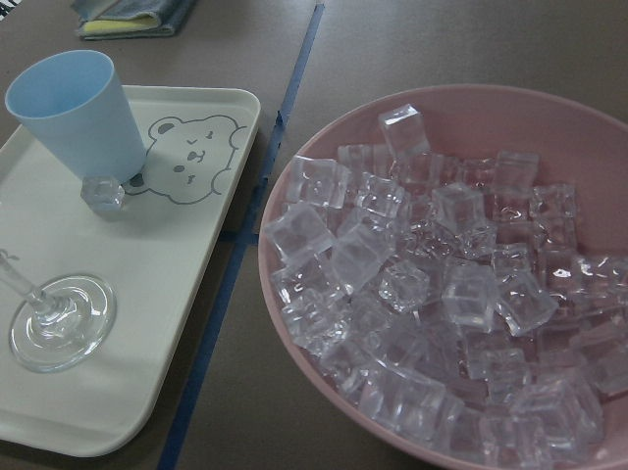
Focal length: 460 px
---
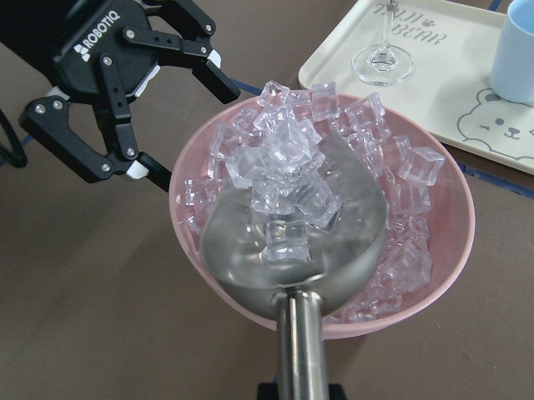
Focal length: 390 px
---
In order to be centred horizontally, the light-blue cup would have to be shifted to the left.
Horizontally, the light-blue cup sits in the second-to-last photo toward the left.
